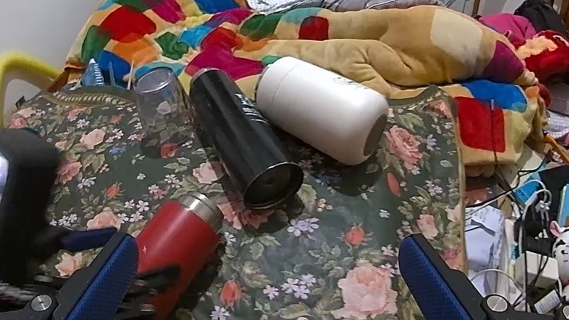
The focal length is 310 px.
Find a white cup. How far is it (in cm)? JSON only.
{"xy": [321, 110], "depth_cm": 30.5}
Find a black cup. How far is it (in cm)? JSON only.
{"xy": [245, 140], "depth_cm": 29.7}
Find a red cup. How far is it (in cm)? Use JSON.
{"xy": [180, 245], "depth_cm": 23.2}
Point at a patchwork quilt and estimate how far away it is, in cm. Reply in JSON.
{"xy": [275, 34], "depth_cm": 79.2}
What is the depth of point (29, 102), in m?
0.694
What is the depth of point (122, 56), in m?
0.718
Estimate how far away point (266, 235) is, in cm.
28.9
